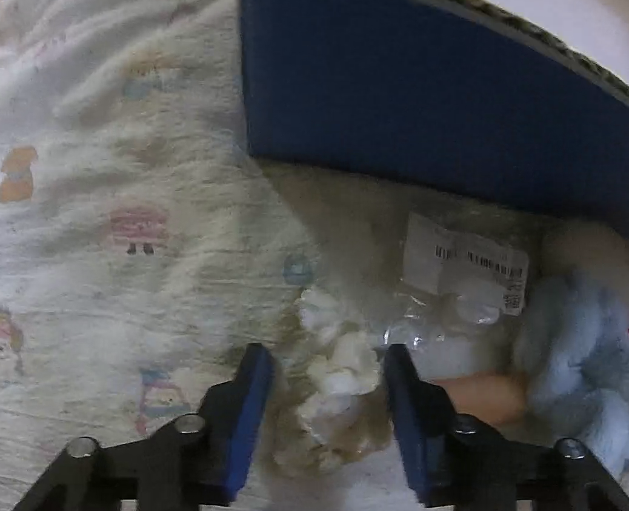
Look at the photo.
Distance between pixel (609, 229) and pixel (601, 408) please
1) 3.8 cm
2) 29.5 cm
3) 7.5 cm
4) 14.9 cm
3) 7.5 cm
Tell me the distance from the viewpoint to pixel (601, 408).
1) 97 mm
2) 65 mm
1) 97 mm
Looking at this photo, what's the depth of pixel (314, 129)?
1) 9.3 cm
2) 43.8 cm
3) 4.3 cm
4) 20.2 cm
1) 9.3 cm
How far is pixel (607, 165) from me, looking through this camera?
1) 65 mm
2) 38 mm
1) 65 mm
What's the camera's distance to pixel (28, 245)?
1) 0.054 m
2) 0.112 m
2) 0.112 m
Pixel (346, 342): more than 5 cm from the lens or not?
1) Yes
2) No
1) Yes
